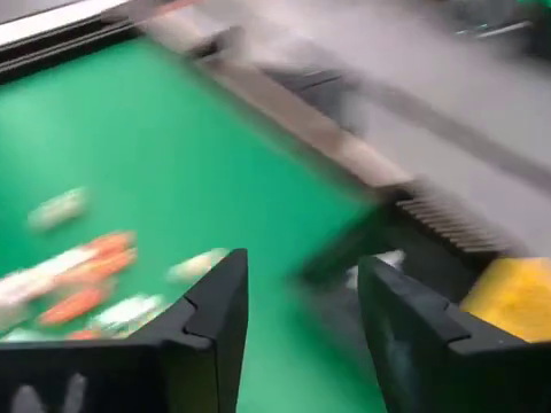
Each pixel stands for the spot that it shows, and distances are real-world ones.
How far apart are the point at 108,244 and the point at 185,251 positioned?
0.071 meters

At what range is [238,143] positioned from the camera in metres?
0.438

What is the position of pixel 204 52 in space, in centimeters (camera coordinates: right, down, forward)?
(-10.7, -23.4, 56.4)

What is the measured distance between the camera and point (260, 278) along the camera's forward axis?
0.333 metres

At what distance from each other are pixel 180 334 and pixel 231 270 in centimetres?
3.1

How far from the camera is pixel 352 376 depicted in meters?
0.289

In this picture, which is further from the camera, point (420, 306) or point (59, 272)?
point (59, 272)

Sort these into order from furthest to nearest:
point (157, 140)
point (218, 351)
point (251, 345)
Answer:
point (157, 140) → point (251, 345) → point (218, 351)

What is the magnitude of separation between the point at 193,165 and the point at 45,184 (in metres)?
0.154

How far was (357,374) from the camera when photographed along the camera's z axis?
29.0 centimetres

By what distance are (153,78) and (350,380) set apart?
44.4 centimetres

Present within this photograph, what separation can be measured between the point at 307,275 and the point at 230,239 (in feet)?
0.265

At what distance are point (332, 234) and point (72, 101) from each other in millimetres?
370

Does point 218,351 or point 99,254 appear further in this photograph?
point 99,254

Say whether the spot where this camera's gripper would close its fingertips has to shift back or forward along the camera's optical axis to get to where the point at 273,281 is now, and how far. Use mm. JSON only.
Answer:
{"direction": "forward", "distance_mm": 222}

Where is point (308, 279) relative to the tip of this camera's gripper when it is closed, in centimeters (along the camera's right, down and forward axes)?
(1.9, 4.5, 21.8)

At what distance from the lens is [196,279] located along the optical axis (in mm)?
326

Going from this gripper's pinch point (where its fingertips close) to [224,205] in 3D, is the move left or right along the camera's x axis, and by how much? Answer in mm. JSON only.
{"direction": "left", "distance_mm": 61}

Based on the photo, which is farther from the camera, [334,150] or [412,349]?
[334,150]

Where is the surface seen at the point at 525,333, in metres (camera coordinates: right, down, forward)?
(0.189, 0.096, 0.284)

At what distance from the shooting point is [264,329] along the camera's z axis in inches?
12.15

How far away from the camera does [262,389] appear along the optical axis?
0.282m

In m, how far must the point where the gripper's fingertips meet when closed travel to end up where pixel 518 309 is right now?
0.259

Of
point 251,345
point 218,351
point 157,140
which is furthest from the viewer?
point 157,140

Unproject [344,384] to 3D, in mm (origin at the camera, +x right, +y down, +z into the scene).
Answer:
(53, 136, 285)

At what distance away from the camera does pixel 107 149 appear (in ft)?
1.379

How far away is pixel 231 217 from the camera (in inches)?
14.60
